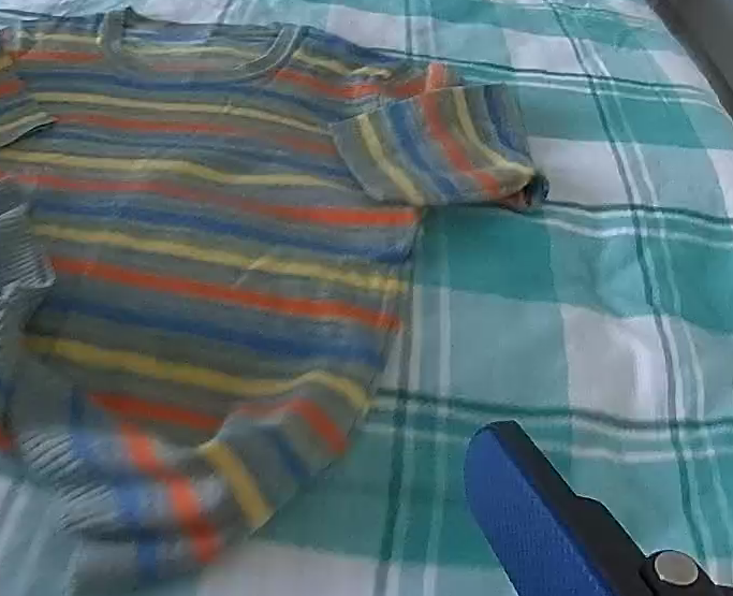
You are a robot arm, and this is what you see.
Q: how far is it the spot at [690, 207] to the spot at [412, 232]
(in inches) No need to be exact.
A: About 9 in.
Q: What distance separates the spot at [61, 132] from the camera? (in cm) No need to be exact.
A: About 44 cm.
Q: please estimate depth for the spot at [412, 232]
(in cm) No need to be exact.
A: About 43 cm.
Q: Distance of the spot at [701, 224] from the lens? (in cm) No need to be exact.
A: About 47 cm.
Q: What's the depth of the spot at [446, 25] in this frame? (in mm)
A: About 626 mm.
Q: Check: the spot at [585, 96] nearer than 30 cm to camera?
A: No.
